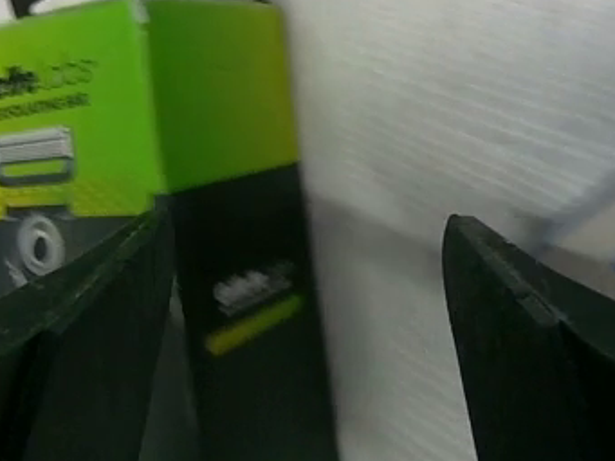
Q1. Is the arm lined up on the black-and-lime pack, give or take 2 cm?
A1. Nope

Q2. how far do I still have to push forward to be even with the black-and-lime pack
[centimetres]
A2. 3.0 cm

